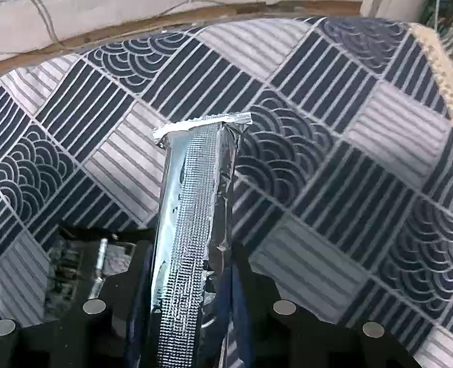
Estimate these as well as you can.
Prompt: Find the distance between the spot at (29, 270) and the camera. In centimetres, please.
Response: 19.9 centimetres

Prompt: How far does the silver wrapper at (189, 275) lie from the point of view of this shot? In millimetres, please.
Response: 97 millimetres

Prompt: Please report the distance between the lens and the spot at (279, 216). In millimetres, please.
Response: 208 millimetres

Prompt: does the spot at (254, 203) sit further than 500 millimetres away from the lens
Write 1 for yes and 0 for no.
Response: 0

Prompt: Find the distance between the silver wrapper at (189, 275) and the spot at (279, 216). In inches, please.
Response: 4.8 inches

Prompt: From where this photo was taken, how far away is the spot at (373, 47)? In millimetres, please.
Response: 232 millimetres

